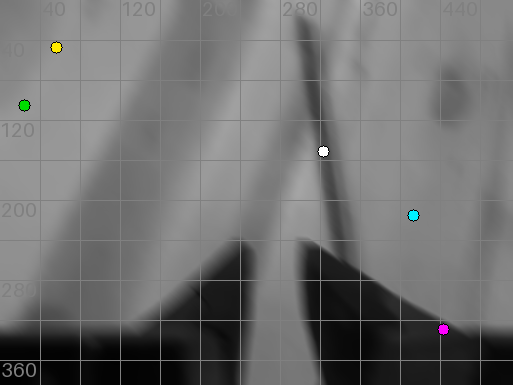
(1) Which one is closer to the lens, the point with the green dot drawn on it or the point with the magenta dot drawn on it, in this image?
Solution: It's the point with the magenta dot drawn on it.
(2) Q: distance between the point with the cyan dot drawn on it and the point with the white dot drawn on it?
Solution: Close to 52 millimeters.
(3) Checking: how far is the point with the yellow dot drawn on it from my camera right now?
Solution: Maybe 181 millimeters.
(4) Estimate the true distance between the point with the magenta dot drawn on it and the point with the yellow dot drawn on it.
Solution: About 205 millimeters, straight-line.
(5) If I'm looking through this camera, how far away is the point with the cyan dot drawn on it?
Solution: About 171 millimeters.
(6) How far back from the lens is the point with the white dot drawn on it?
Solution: Maybe 176 millimeters.
